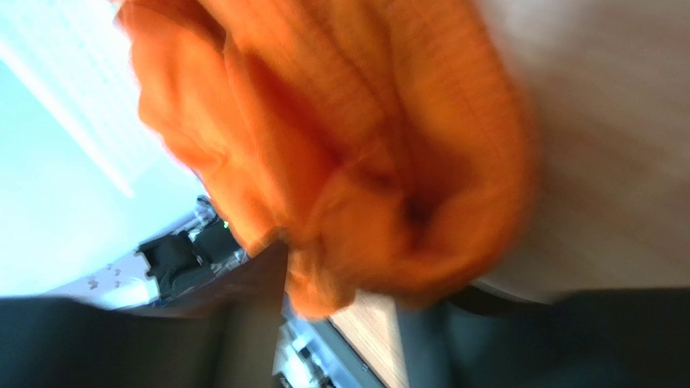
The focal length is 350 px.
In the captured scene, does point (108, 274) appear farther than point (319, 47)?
Yes

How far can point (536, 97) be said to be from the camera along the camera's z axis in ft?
0.218

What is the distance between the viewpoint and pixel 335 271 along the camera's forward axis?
9.9 centimetres

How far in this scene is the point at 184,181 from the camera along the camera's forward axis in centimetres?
83.4

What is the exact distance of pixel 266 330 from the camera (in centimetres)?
10.3

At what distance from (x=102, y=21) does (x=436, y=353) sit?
456 mm

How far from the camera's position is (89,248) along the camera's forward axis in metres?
0.769

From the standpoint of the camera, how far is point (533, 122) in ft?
0.231

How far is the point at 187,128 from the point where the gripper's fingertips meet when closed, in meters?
0.085

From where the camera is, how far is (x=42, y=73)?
1.103ft

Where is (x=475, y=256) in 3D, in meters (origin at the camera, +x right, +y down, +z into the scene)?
(0.031, 0.014, 0.079)

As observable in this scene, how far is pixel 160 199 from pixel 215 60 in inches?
31.31

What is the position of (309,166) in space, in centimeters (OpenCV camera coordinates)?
(-0.9, -0.7, 9.7)

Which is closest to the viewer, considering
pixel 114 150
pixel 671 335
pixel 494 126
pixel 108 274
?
pixel 671 335

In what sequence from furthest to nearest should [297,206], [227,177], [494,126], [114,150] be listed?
[114,150] → [227,177] → [297,206] → [494,126]

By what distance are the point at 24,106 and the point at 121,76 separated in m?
0.291

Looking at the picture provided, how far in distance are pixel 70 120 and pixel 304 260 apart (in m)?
0.395

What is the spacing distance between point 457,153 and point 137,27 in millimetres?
129

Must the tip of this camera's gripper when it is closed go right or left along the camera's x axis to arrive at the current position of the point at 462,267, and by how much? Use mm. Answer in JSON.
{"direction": "right", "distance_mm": 29}

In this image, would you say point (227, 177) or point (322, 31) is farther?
point (227, 177)

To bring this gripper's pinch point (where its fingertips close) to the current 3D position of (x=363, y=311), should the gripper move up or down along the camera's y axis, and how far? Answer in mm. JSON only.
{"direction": "down", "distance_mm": 74}

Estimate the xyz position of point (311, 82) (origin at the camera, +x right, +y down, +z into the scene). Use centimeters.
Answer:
(-0.7, -2.8, 8.7)

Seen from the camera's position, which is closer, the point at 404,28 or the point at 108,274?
the point at 404,28

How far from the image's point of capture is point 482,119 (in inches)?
2.76

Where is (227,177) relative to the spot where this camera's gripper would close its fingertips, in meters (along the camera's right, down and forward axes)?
(-0.052, -0.024, 0.012)

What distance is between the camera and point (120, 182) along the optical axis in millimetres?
450

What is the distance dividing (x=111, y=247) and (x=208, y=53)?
2.806 ft
